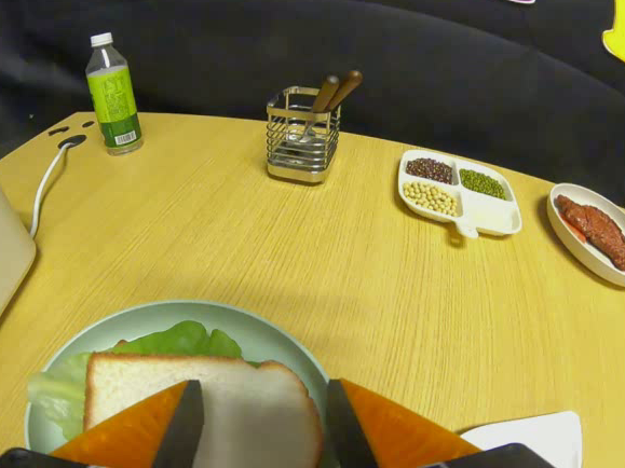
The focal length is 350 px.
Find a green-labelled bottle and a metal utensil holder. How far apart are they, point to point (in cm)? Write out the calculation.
Green-labelled bottle: at (110, 77), depth ≈ 39.5 cm
Metal utensil holder: at (297, 155), depth ≈ 41.1 cm
Gap across the image ≈ 28.9 cm
Depth gap = 41.1 - 39.5 = 1.6 cm
Straight-line distance = sqrt(gap across the image^2 + depth gap^2) = sqrt(28.9^2 + 1.6^2) = 28.9 cm
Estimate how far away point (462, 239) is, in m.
0.343
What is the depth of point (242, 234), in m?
0.347
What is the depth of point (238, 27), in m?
0.477
